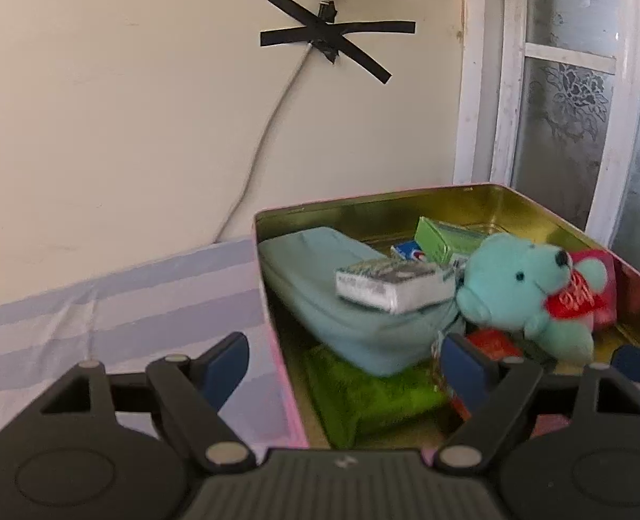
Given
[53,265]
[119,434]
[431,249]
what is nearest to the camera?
[119,434]

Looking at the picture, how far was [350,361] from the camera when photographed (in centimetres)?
23.3

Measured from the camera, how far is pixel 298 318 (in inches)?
10.41

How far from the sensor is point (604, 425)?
5.7cm

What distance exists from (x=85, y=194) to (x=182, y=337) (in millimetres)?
196

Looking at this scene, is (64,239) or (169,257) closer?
(64,239)

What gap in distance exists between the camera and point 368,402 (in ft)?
0.71

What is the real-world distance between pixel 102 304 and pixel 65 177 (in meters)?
0.14

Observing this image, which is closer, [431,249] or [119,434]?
[119,434]

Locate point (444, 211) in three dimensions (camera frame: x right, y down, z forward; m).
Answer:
(0.133, -0.052, 0.411)

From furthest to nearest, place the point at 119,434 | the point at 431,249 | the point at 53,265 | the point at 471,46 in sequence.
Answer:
the point at 471,46, the point at 53,265, the point at 431,249, the point at 119,434

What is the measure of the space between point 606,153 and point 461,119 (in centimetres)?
23.9

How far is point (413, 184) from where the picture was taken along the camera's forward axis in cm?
56.3

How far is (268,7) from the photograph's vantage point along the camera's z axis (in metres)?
0.36

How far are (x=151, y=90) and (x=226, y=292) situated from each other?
0.717 feet

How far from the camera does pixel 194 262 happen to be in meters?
0.42

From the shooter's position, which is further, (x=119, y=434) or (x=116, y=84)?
(x=116, y=84)

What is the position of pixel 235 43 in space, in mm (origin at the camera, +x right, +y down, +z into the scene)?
(-92, -228, 368)

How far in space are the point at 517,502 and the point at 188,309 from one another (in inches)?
13.09

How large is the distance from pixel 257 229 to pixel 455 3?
0.43 meters

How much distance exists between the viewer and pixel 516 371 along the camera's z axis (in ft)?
0.29

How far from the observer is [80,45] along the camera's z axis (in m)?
0.29

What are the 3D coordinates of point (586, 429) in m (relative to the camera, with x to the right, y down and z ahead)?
(0.050, 0.033, 0.058)
